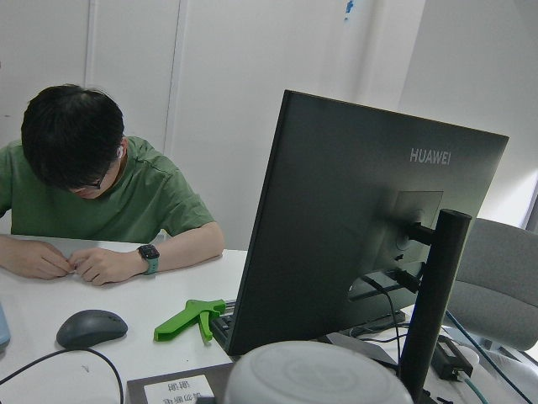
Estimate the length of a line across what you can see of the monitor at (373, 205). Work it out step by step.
Real span ≈ 31.5 cm
Edge pixels: (343, 329), (396, 113)
Span in pixels = sqrt((396 - 343)^2 + (329 - 113)^2) = 222 px
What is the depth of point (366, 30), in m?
1.90
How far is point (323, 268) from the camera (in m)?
0.49
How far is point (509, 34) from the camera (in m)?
1.71
